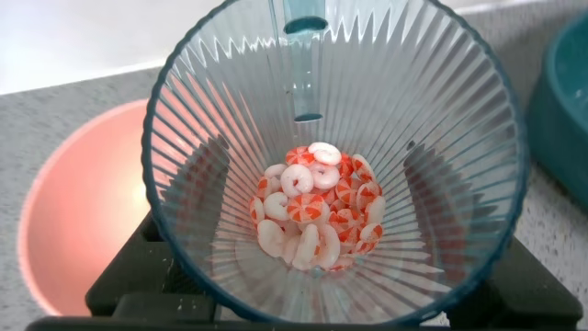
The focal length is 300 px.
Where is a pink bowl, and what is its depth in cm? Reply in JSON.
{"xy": [83, 229], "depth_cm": 20.8}
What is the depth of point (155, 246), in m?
0.075
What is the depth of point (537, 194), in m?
0.235
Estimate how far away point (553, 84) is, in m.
0.173
